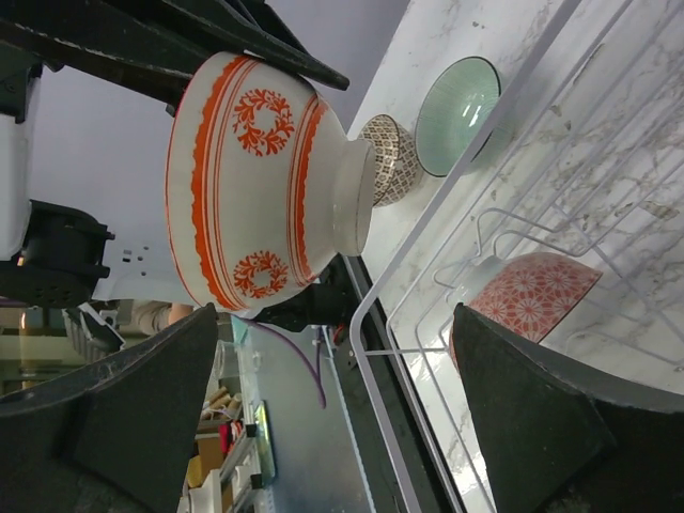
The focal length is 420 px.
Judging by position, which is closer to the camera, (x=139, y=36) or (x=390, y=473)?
(x=139, y=36)

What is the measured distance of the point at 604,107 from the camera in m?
0.325

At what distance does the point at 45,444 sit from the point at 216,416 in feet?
13.526

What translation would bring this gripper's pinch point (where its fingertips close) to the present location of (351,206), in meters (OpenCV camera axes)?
(0.006, -0.040, 0.011)

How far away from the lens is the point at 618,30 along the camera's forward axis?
1.058ft

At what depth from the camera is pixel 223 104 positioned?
0.459 ft

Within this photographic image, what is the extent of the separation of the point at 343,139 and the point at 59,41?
4.39 inches

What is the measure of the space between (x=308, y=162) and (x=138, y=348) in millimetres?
83

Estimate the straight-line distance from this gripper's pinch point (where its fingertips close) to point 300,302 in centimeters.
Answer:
42.6

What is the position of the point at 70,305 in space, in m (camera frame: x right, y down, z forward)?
(-0.283, 0.050, 0.434)

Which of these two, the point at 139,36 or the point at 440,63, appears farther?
the point at 440,63

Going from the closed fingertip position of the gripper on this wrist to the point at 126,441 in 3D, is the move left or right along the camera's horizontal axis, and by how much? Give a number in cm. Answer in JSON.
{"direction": "left", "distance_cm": 4.2}

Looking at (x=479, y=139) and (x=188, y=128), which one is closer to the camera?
(x=188, y=128)

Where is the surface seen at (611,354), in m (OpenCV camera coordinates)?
(0.196, 0.070, 0.298)

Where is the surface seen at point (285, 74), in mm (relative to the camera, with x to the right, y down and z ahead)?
(-21, -70, 160)

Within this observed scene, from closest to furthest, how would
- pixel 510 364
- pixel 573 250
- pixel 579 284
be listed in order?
pixel 510 364 → pixel 579 284 → pixel 573 250

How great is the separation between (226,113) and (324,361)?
58.9 centimetres

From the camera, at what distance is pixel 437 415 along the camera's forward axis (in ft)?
1.470

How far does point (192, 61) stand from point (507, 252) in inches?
12.72

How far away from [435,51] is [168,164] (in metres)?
0.486

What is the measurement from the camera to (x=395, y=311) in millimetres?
498

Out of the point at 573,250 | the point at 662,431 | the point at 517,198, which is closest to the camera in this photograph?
the point at 662,431

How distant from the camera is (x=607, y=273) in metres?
0.307

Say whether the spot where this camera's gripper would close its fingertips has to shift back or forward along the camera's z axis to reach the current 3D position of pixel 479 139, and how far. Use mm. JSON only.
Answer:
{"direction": "forward", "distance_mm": 135}

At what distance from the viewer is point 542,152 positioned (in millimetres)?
370

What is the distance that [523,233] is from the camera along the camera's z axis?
14.81 inches

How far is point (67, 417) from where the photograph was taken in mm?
67
